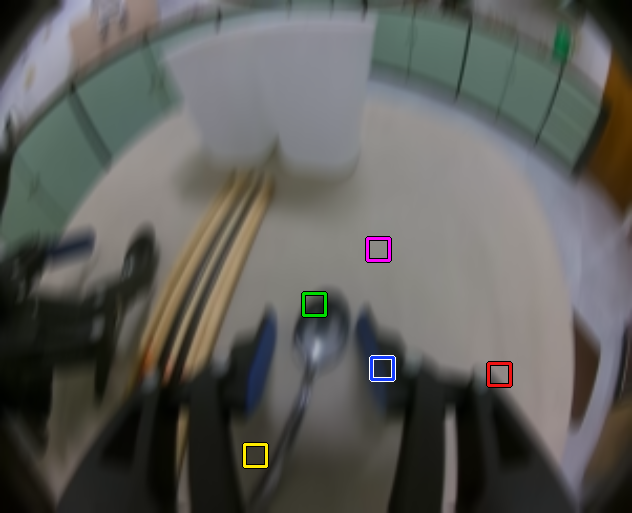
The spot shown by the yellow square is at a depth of 8.8 centimetres.
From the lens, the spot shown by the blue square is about 7.8 centimetres away.
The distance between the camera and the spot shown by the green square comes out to 11.9 centimetres.
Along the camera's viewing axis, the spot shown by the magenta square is 14.5 centimetres out.
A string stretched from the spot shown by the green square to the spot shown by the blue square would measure 5.1 centimetres.
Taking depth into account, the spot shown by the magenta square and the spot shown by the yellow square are 13.7 centimetres apart.
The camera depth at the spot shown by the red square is 9.7 centimetres.
